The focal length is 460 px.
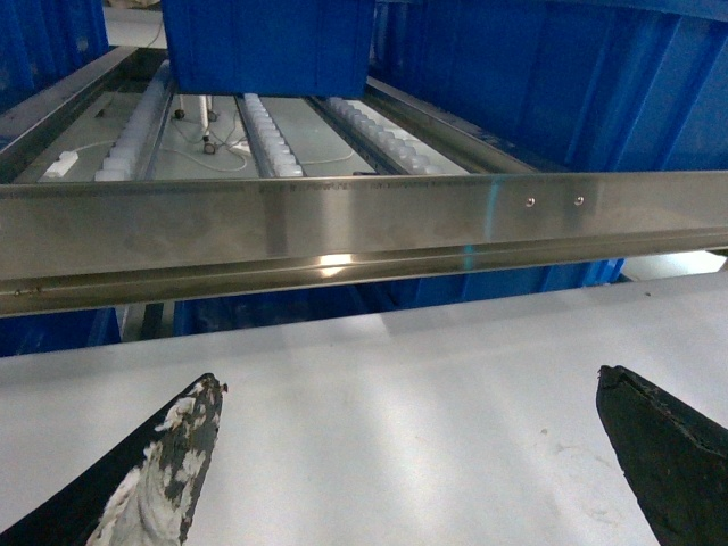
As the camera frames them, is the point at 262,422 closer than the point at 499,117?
Yes

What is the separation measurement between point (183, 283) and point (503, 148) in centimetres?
35.8

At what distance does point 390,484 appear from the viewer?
348 mm

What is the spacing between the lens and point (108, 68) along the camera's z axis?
68.9cm

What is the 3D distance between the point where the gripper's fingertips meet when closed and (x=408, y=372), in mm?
343

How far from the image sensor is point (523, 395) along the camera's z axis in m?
0.436

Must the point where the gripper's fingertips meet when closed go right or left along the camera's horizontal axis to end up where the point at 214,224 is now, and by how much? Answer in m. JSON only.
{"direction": "left", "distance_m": 0.123}

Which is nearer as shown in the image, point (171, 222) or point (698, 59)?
point (171, 222)

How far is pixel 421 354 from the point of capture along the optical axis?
457mm

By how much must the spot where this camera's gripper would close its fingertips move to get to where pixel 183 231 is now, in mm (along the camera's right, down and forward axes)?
(-143, -61, 222)

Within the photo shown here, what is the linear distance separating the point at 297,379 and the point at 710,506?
1.184ft

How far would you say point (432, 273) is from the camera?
40.4 cm

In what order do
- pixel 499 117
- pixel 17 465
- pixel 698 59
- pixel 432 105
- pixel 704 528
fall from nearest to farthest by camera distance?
pixel 704 528, pixel 17 465, pixel 698 59, pixel 499 117, pixel 432 105

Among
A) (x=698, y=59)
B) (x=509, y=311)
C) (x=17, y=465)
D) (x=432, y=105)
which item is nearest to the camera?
(x=17, y=465)

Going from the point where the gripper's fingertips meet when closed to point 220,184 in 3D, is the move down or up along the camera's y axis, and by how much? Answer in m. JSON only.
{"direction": "up", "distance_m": 0.090}

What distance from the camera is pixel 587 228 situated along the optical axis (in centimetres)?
45.6

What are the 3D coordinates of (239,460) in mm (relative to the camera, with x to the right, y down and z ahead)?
(-102, 132, 345)

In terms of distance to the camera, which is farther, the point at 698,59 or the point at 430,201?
the point at 698,59

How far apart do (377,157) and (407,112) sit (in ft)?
0.461

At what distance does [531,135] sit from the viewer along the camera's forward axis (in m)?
0.527

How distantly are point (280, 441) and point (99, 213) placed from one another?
210mm

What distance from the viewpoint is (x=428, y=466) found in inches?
14.33

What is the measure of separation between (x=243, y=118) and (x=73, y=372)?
1.454 feet

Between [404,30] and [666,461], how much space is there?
865 mm

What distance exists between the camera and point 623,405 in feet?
0.312

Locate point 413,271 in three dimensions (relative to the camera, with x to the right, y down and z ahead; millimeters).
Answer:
(35, -13, 418)

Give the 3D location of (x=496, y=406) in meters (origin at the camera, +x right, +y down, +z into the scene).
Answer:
(0.112, 0.111, 0.421)
